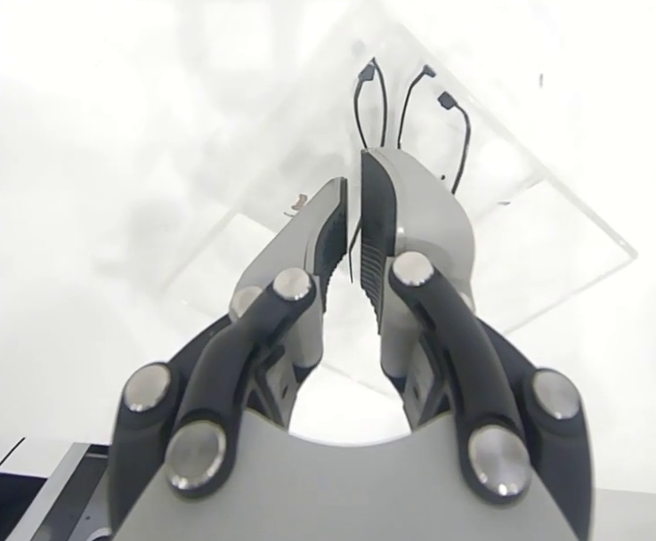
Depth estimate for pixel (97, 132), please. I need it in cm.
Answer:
12.3 centimeters
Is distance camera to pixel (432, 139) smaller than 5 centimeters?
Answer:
no
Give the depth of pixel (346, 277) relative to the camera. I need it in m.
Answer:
0.169 meters
